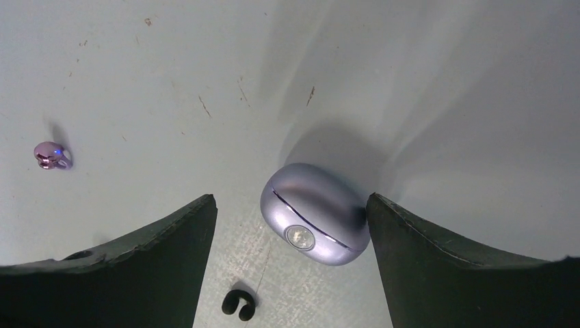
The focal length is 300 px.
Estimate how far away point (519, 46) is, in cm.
11.4
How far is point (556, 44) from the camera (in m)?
0.111
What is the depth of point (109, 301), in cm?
6.3
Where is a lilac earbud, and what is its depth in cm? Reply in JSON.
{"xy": [49, 150], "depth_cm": 23.3}
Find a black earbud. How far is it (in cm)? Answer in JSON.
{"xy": [236, 294], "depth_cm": 23.2}
